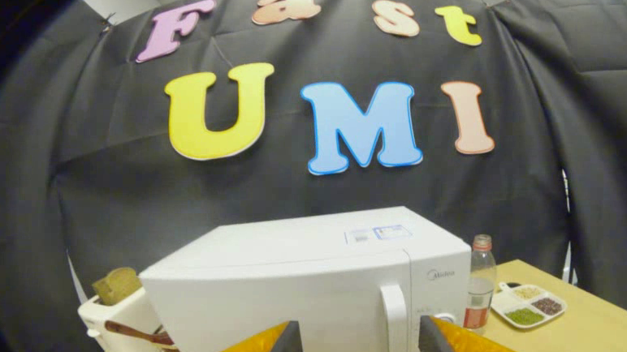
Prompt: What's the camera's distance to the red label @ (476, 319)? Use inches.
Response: 13.0 inches

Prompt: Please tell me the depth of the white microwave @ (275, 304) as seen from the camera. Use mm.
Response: 265 millimetres

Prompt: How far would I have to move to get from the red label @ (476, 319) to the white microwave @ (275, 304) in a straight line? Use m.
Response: 0.367 metres

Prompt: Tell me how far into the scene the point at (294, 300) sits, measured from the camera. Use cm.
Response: 26.4 centimetres

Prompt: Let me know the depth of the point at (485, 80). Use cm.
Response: 82.4 centimetres

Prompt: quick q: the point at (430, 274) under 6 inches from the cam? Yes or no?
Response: No

